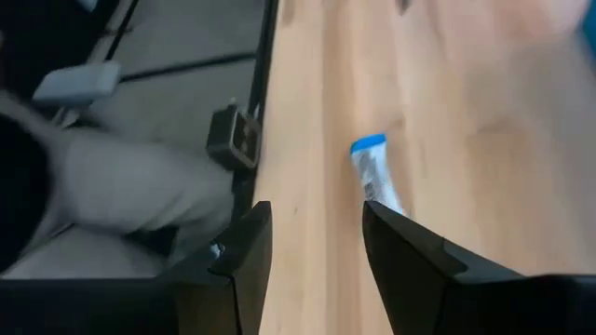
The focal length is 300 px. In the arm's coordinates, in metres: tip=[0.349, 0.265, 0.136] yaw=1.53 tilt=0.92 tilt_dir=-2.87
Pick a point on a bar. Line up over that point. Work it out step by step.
Bar: pixel (374, 172)
Where the gripper would land: (380, 276)
Offset right in the picture ~ 0.007 m
Offset up in the picture ~ 0.076 m
Picture right, in the arm's axes = (cos(yaw), sin(yaw)) = (cos(1.53), sin(1.53)) = (0.041, 0.999)
Picture up, in the arm's axes = (-sin(yaw), cos(yaw)) = (-0.999, 0.041)
Move = offset right * picture right + offset up * picture up = 0.007 * (0.041, 0.999) + 0.076 * (-0.999, 0.041) = (-0.076, 0.010) m
New position = tip + move = (0.349, 0.265) + (-0.076, 0.010) = (0.273, 0.275) m
Length of the move = sqrt((-0.076)**2 + 0.010**2) = 0.077 m
Lined up to begin with (within 0.02 m)? 0.077 >= 0.02, so no
